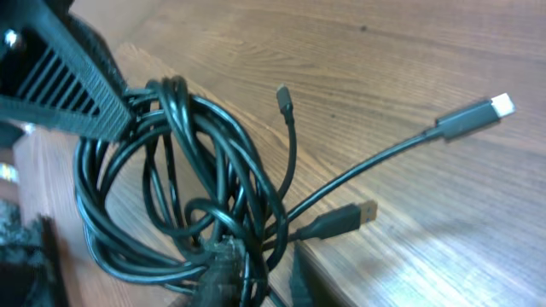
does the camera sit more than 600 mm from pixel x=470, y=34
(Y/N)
N.
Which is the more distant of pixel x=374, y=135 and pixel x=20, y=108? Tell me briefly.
Pixel x=374, y=135 sits farther back.
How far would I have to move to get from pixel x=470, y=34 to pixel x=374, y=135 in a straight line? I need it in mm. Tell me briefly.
176 mm or so.
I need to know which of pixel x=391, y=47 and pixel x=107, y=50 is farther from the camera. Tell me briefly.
It's pixel x=391, y=47.
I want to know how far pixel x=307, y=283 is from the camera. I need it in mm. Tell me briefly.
About 69 mm from the camera.
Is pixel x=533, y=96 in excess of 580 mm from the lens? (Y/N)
N.
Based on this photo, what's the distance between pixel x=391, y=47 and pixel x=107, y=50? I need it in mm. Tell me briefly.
The distance is about 350 mm.
